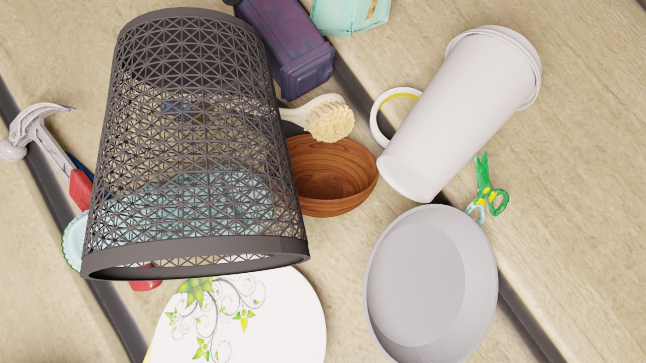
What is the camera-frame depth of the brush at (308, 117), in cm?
62.1
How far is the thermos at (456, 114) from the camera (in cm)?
58.3
